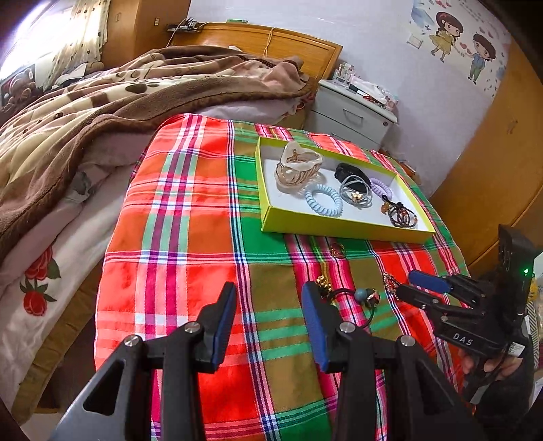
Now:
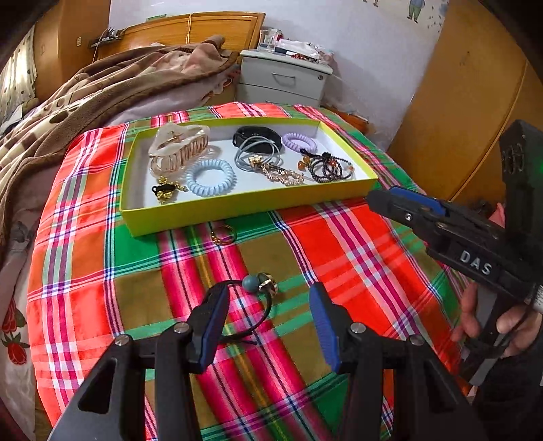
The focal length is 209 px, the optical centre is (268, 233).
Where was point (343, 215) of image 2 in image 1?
[408, 255]
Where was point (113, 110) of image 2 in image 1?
[205, 102]
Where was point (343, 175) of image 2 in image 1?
[410, 224]
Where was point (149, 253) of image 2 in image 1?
[278, 249]
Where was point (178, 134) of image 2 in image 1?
[298, 153]
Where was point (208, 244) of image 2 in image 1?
[326, 254]
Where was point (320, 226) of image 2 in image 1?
[396, 260]
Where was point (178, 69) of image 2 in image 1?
[258, 79]
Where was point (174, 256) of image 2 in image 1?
[302, 257]
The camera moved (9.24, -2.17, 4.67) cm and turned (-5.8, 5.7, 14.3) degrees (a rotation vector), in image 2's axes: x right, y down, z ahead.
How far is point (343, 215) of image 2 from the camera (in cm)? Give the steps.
In image 1: (408, 255)
Lens distortion: too large to triangulate
Depth by eye ≈ 22.4 cm
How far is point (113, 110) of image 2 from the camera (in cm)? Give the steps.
In image 1: (205, 102)
Lens distortion: too large to triangulate
Depth by eye ≈ 33.5 cm
